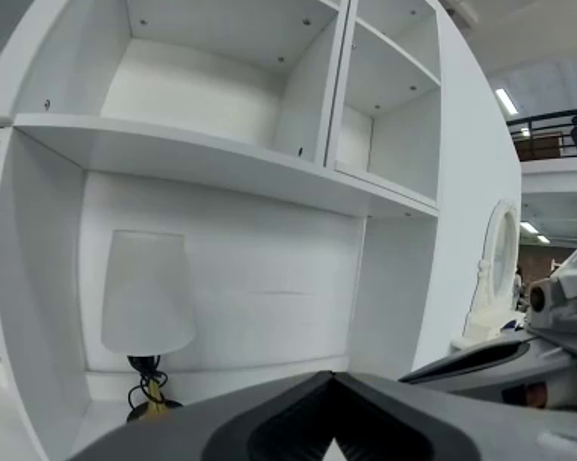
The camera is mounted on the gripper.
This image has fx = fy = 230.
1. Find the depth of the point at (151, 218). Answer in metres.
I'd estimate 0.450 metres.
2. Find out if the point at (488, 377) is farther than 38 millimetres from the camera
yes
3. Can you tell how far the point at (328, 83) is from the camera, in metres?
Looks like 0.315 metres.
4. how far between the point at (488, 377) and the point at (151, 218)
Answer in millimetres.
Approximately 544 millimetres.
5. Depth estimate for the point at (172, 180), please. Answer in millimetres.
Roughly 464 millimetres.
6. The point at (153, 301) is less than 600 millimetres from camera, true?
yes
